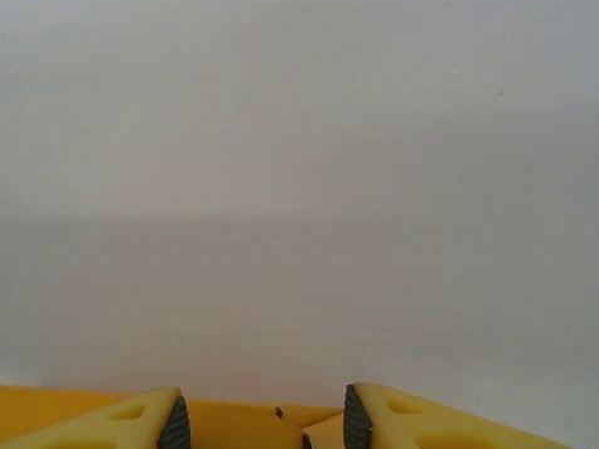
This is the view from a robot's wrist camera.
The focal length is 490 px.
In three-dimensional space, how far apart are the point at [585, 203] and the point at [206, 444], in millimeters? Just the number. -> 160
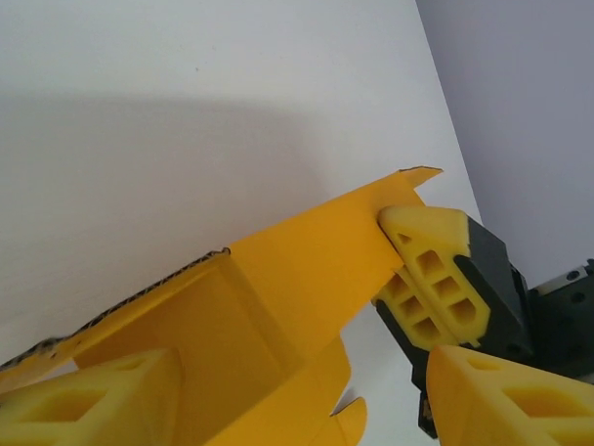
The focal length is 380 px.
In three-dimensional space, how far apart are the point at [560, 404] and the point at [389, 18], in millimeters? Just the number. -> 576
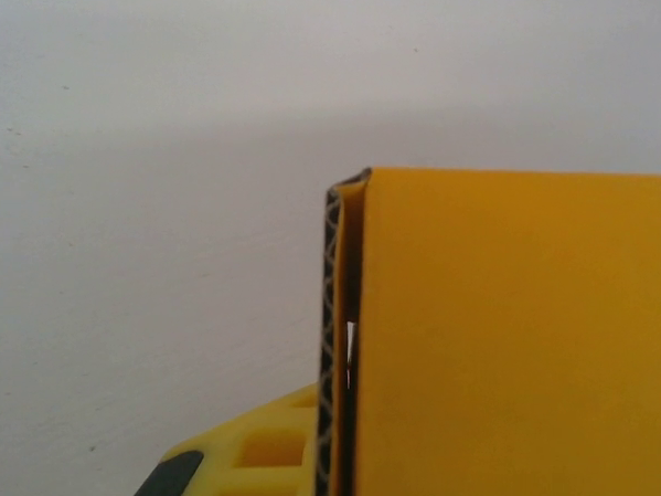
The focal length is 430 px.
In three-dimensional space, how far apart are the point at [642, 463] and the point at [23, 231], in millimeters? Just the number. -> 175
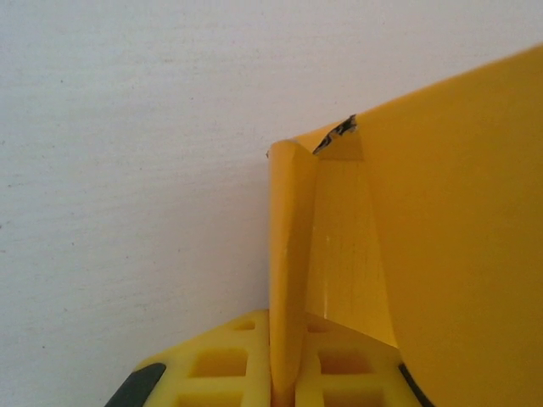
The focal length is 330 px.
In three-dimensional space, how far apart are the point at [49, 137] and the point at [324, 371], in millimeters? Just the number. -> 90
